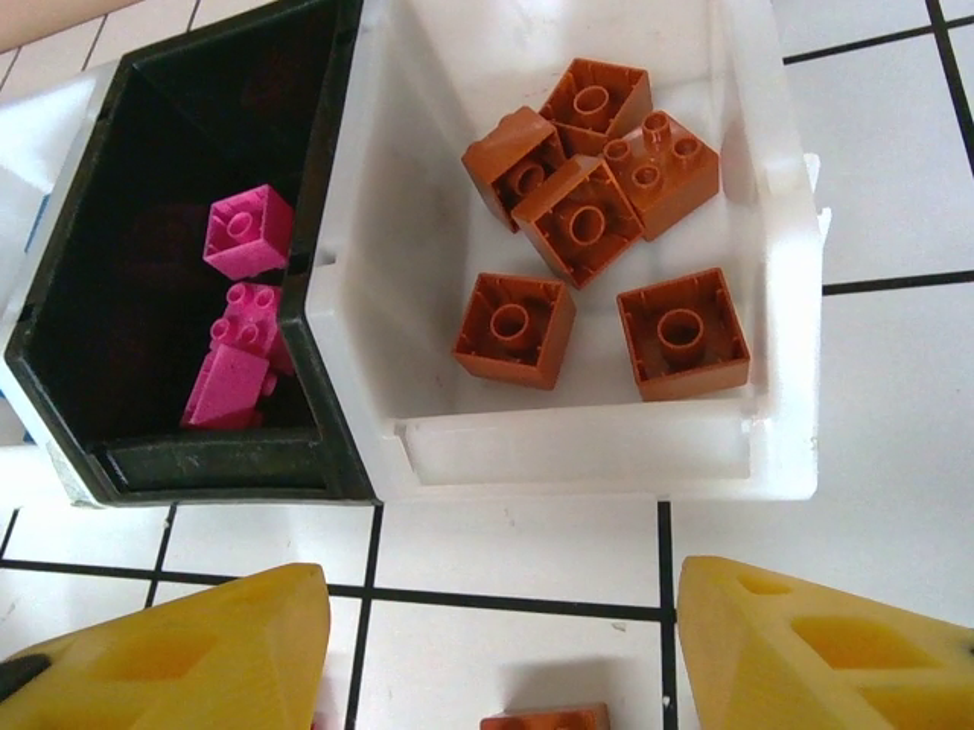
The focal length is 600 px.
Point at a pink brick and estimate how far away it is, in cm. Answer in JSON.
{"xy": [248, 327], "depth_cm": 23.9}
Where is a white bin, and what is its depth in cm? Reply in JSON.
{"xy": [442, 67], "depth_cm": 23.0}
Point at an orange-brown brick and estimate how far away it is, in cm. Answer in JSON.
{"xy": [667, 174], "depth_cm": 20.2}
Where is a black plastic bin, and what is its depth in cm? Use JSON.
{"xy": [221, 110], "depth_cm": 26.2}
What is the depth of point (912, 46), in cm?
21.1
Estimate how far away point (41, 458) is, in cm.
22.6
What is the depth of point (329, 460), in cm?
18.0
